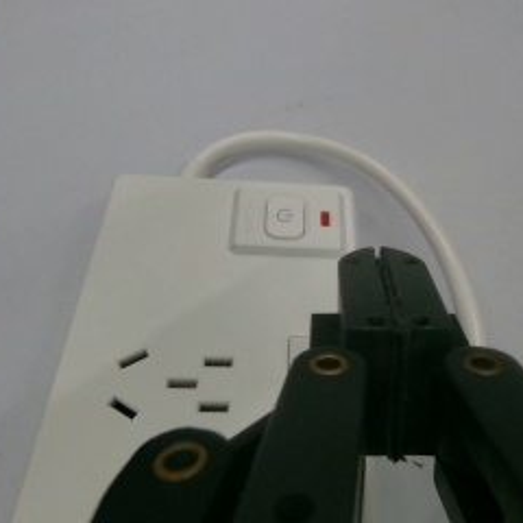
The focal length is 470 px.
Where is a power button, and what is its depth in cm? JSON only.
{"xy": [286, 210], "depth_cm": 16.4}
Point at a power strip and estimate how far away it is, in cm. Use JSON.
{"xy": [212, 280], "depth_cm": 14.8}
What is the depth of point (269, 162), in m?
0.211
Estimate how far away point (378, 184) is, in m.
0.212
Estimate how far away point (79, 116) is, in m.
0.215
